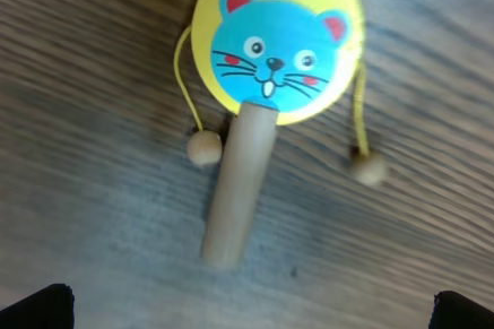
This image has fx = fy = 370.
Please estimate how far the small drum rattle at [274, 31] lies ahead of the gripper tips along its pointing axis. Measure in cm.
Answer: Approx. 4.0cm.
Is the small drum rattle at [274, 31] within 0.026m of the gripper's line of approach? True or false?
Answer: False
